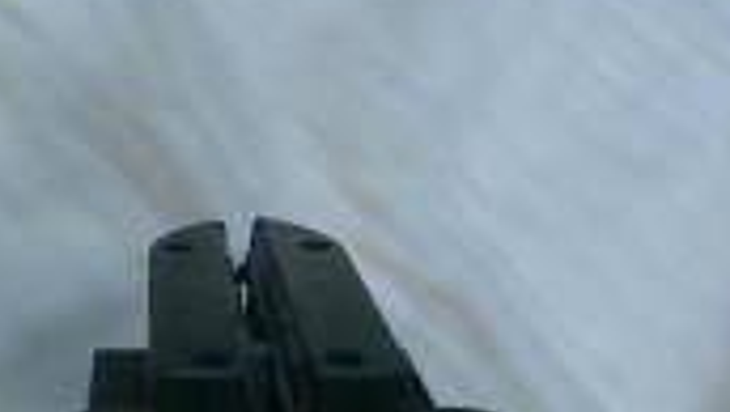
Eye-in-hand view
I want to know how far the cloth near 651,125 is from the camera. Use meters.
0.17 m
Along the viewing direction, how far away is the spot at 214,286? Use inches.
4 in
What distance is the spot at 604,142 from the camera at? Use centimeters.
16 cm
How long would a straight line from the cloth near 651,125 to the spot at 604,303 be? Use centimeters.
3 cm
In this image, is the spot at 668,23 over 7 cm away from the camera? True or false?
true
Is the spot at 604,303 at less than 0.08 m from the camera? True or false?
false
